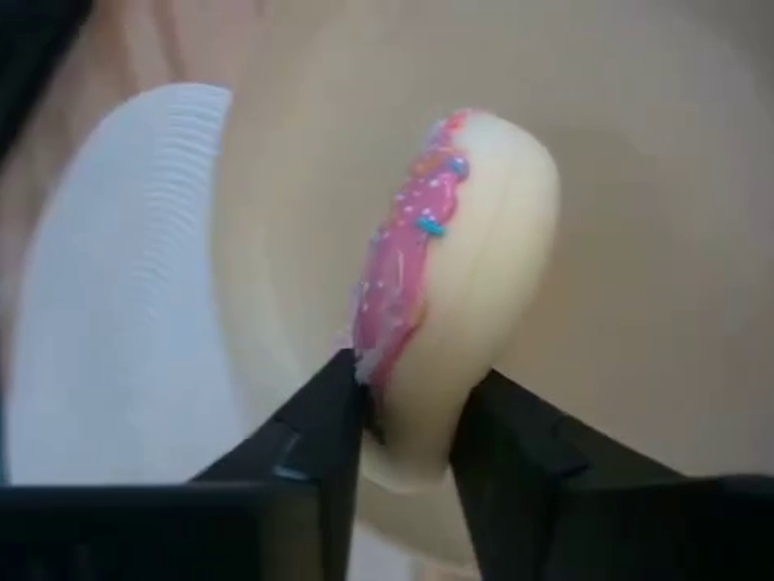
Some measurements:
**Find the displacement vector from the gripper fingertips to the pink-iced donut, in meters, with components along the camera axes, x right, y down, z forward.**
(0.004, -0.018, -0.029)

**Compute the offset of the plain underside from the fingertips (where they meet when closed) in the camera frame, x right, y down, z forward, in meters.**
(0.007, -0.003, -0.024)

